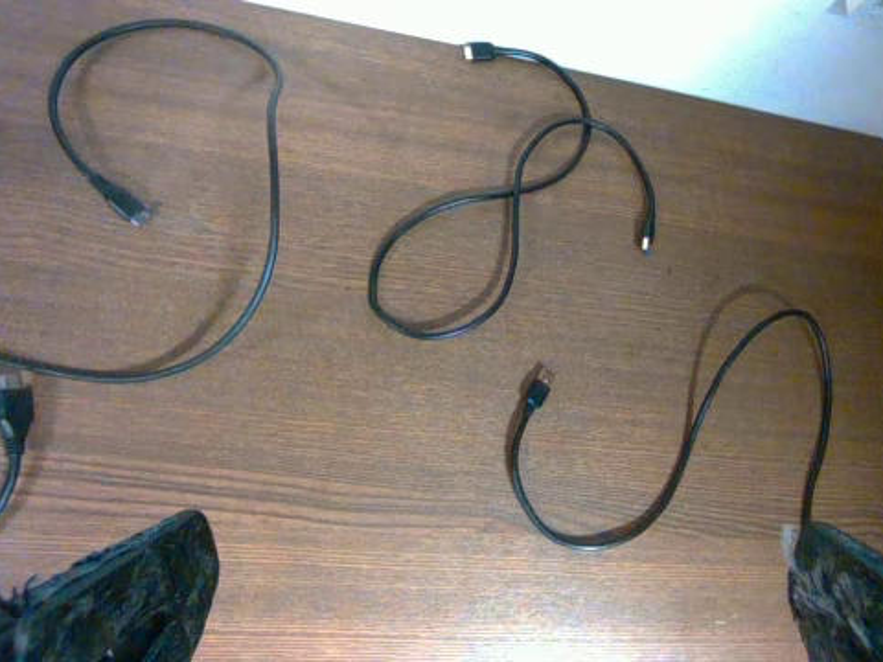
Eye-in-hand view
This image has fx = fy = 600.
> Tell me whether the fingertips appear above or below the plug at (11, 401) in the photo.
below
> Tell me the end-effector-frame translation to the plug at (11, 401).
left by 12.5 inches, down by 5.0 inches and forward by 9.9 inches
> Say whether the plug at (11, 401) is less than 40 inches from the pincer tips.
yes
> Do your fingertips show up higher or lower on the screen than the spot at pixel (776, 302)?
lower
